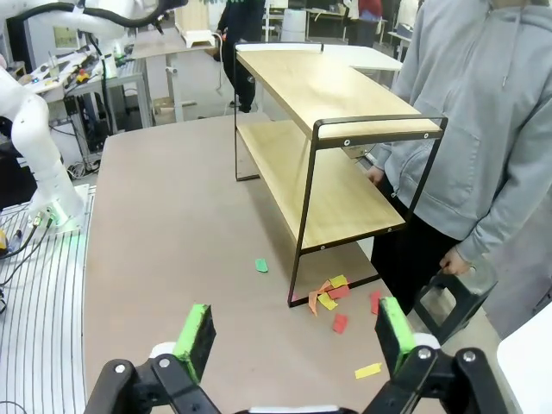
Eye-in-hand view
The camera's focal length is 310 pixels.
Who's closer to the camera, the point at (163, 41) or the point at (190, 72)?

The point at (163, 41)

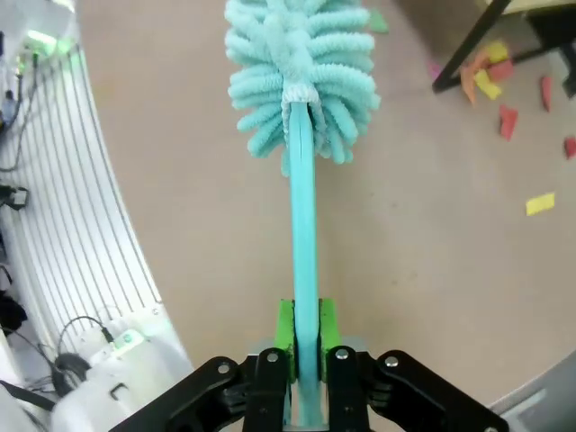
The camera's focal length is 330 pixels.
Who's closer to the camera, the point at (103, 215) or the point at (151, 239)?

The point at (151, 239)

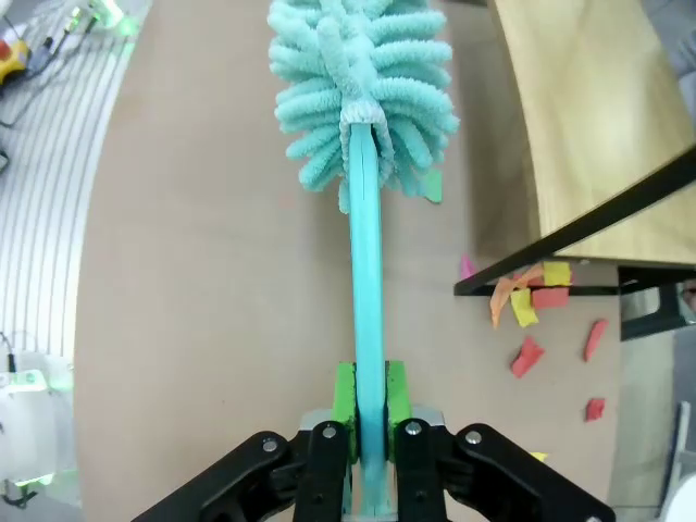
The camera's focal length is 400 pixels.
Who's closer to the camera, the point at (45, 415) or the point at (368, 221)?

The point at (368, 221)

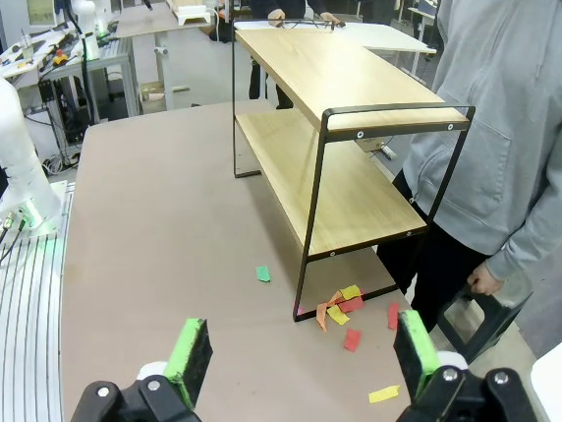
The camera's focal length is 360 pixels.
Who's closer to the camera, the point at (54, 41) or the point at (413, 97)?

The point at (413, 97)

